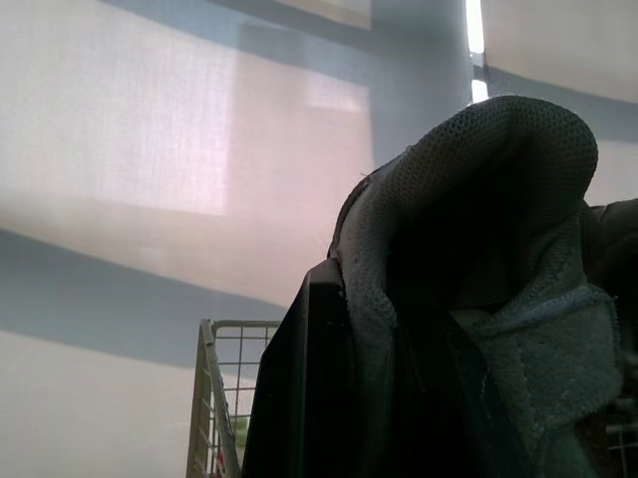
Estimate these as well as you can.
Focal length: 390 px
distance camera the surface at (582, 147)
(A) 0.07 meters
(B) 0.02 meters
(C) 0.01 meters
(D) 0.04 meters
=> (A)
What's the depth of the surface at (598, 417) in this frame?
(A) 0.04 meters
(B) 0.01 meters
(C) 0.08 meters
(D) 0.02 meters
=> (C)
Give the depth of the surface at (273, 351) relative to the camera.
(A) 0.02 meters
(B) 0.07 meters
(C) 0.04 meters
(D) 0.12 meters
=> (B)
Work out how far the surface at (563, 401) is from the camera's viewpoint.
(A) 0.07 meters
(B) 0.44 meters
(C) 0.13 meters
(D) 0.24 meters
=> (A)
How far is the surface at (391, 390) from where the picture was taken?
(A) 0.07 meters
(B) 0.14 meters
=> (A)
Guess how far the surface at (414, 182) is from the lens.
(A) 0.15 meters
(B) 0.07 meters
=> (B)
